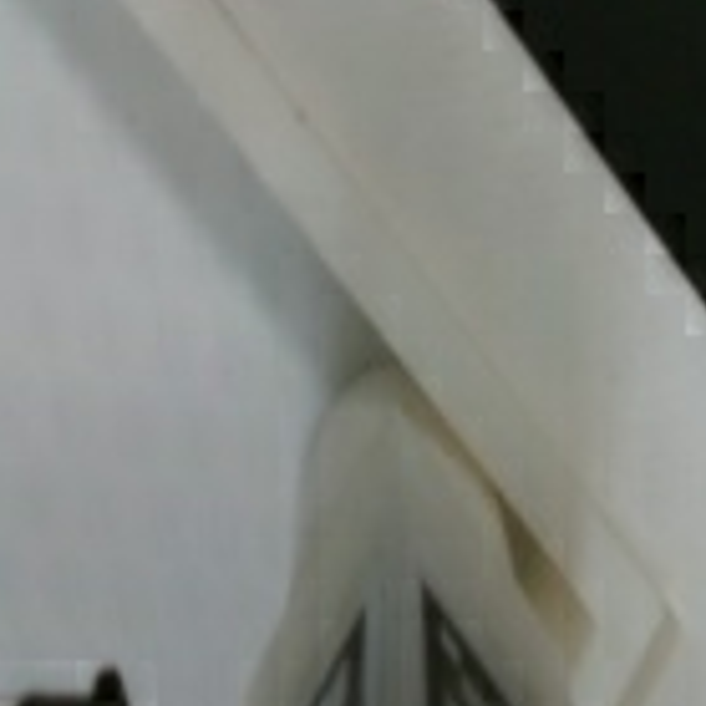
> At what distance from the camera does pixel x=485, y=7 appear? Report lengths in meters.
That's 0.097 m.
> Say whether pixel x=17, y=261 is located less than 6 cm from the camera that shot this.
no
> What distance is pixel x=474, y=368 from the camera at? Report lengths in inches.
Depth: 4.1 in.
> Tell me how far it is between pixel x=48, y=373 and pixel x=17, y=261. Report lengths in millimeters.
Straight line: 11 mm.
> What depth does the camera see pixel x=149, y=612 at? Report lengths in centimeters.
13.9 cm.
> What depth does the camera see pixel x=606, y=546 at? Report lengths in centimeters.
10.6 cm.
